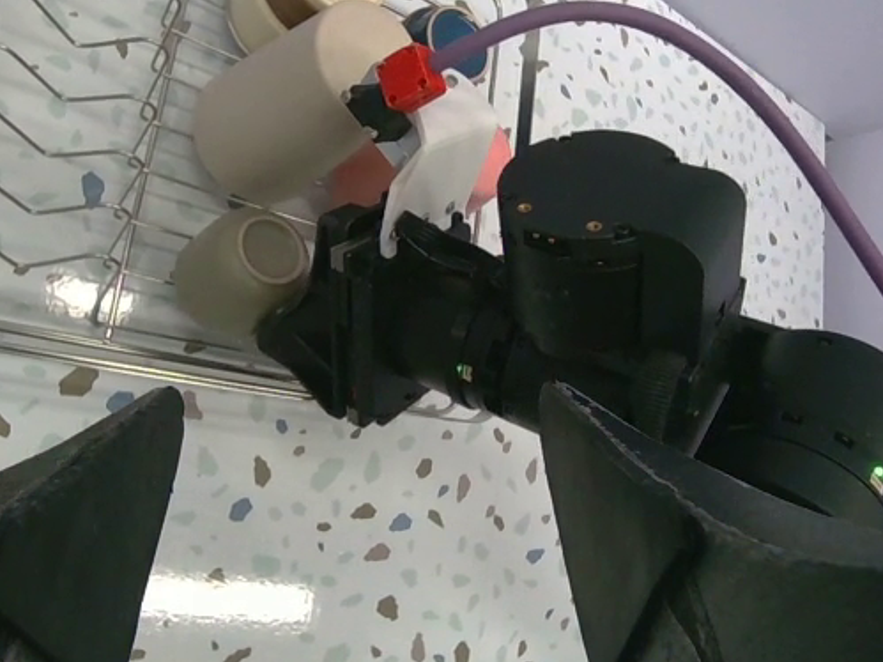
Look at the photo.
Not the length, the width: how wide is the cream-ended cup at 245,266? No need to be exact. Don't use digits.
Seven centimetres

